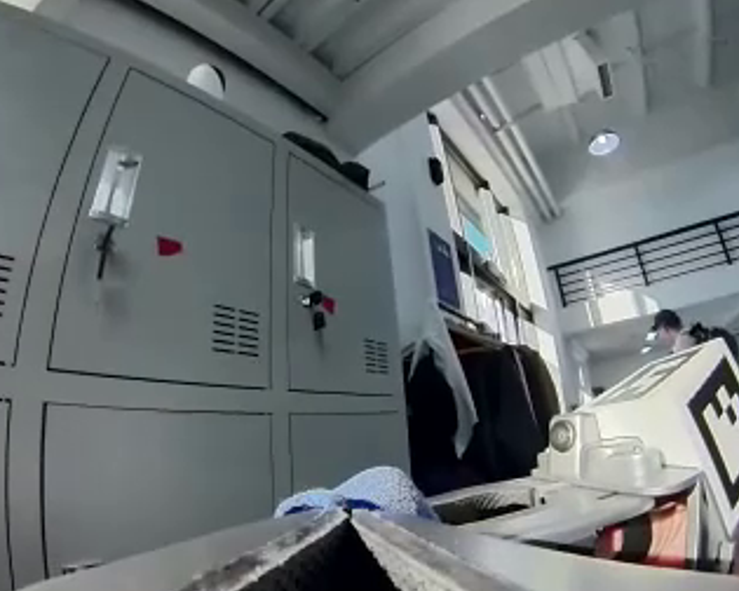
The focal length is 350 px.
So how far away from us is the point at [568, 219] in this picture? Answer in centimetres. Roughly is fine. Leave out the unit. 597
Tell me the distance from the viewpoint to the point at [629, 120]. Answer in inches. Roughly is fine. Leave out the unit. 180
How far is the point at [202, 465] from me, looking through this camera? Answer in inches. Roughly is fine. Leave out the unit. 13
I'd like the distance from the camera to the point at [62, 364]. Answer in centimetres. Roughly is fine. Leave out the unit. 26
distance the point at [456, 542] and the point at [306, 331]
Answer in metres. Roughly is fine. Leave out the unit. 0.46
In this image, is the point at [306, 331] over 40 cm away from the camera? yes
